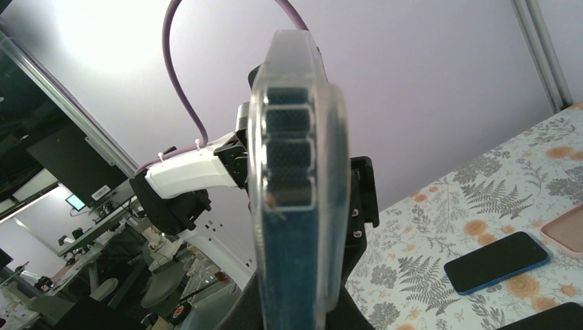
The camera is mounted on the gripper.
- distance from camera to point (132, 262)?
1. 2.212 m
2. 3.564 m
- 2.
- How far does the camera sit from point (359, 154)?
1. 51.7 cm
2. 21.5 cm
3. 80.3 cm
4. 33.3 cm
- 3.
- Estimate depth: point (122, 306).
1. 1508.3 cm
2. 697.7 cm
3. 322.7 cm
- 3.
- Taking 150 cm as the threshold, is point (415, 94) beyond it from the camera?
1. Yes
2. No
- 2.
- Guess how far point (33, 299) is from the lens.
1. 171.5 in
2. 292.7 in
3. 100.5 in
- 3.
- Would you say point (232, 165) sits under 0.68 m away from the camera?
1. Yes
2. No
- 1.
